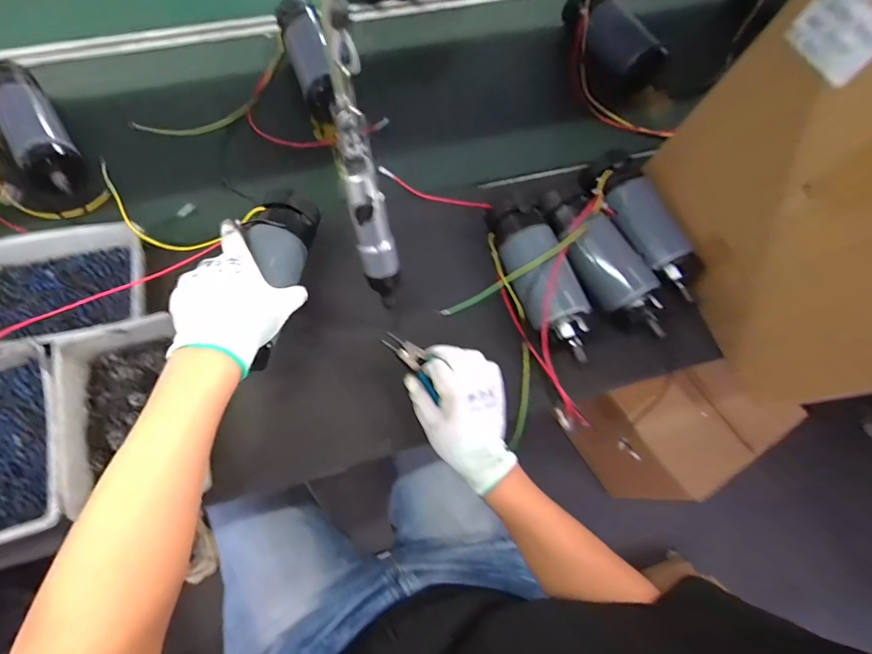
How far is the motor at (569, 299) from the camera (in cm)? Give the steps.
Edge pixels: (506, 201), (582, 363)
Physical span ≈ 23.6 cm
Apparent span = √((582 - 506)² + (363 - 201)²) = 179 px
Focal length ≈ 420 px
Depth = focal length · physical span / apparent span = 420 · 23.6 / 179 = 55.4 cm
